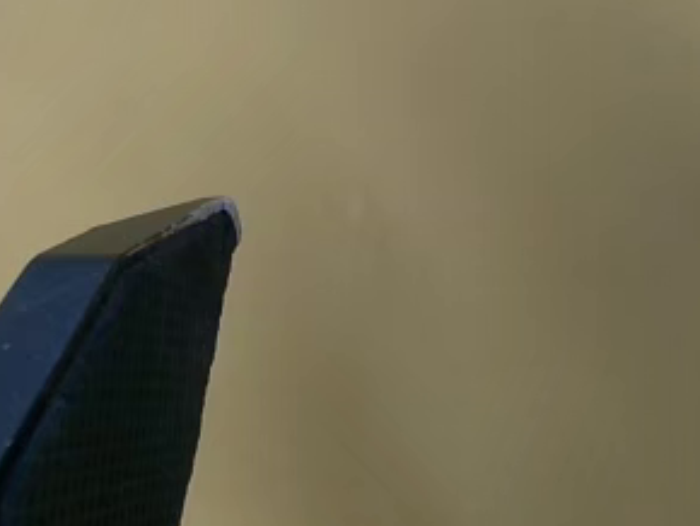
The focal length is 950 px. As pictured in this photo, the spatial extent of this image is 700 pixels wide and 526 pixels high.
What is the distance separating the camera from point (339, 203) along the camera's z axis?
149mm

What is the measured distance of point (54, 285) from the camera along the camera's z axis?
0.075 metres

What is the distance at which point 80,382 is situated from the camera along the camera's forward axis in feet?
0.228

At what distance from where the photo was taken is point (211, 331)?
0.327 ft

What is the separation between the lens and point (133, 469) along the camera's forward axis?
7.8cm

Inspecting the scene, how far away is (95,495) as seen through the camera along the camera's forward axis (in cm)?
7.2

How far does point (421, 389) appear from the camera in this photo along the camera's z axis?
5.13 inches

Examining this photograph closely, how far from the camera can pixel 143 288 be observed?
0.262 ft

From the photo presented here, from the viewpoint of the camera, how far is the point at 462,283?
0.140 metres
